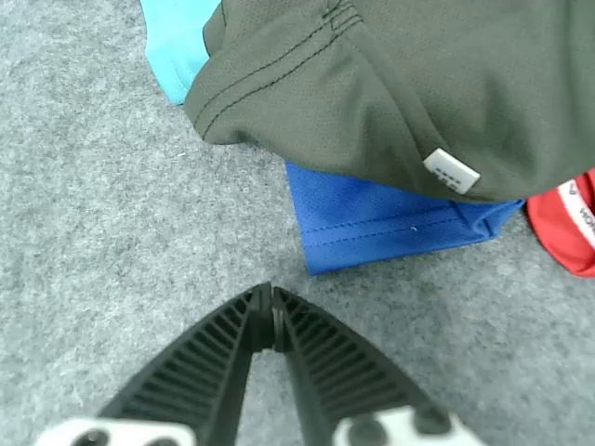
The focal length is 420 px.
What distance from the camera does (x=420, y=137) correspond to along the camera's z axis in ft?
0.416

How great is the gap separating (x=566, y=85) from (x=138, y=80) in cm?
17.0

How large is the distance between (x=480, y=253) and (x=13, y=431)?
7.24 inches

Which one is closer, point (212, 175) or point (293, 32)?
point (293, 32)

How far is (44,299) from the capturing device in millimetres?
164

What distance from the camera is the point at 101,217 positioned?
173 mm

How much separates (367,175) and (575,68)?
0.068 metres

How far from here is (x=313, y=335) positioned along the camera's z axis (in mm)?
104

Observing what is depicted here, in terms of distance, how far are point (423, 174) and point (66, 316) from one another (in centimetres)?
14.1

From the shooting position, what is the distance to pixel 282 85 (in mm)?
136

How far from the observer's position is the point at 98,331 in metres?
0.159

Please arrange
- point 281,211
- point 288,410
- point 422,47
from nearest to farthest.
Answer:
point 422,47
point 288,410
point 281,211

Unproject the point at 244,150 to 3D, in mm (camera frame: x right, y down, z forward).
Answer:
(-22, -31, 180)

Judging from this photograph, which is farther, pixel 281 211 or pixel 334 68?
pixel 281 211

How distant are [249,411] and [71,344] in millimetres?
72

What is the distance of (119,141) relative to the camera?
0.184 meters

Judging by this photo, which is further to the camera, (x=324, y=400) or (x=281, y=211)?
(x=281, y=211)

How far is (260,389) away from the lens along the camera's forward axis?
5.90 inches

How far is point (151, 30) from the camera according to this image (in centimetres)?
19.3

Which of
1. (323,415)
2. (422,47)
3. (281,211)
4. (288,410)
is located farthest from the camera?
(281,211)

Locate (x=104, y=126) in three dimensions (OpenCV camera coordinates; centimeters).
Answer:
(-8.5, -4.3, 18.7)

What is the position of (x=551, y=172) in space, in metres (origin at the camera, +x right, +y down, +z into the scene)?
(0.077, -0.015, 0.127)

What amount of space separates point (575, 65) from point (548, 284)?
0.078 m
